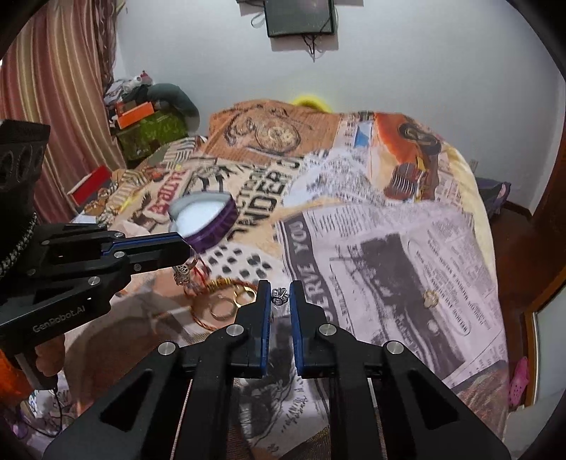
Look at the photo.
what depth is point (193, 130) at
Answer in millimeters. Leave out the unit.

1647

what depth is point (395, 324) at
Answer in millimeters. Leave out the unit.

156

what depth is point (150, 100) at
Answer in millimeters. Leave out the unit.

1168

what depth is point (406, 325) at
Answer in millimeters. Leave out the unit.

154

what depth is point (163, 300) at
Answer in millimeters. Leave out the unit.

171

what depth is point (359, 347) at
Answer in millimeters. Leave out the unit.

67

